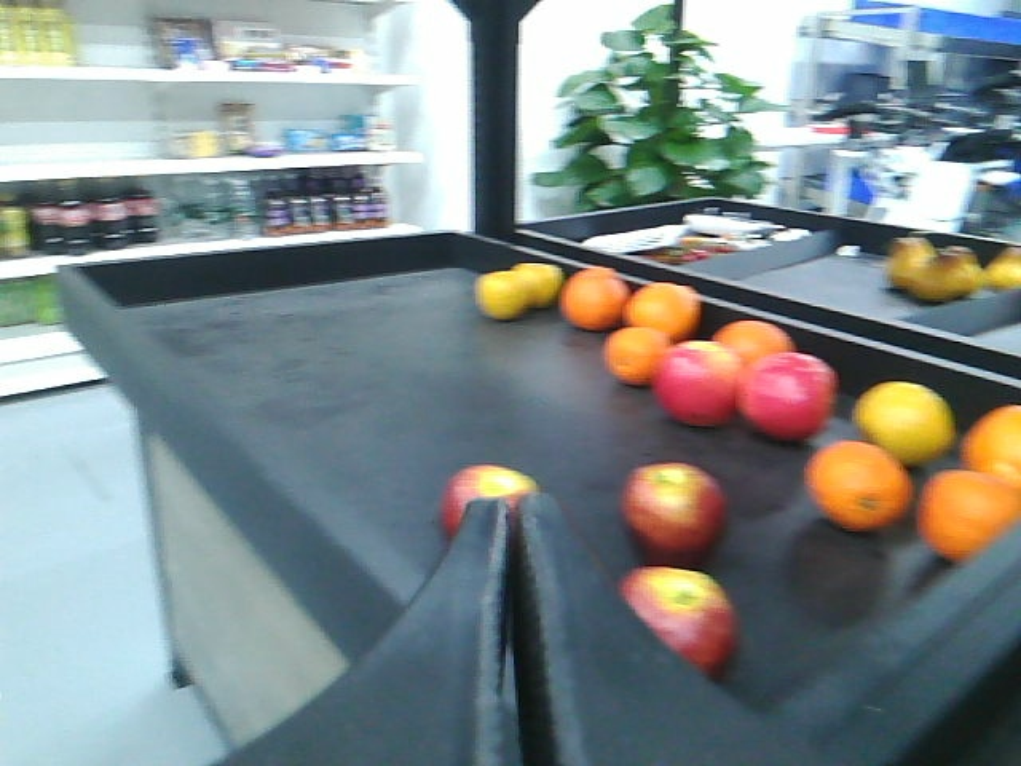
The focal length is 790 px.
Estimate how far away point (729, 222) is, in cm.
179.5
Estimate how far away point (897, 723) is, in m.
0.377
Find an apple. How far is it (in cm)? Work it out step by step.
Position in the image: (681, 605)
Opposite edges: (643, 566), (731, 654)
Apparent span = sqrt((731 - 643)**2 + (654 - 566)**2) = 124 px
True span ~ 6.9 cm
Distance from the camera = focal length * true span / apparent span = 790 * 6.9 / 124 = 44.0 cm
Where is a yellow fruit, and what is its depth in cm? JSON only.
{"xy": [905, 418], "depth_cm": 75.3}
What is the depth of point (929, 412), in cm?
75.0
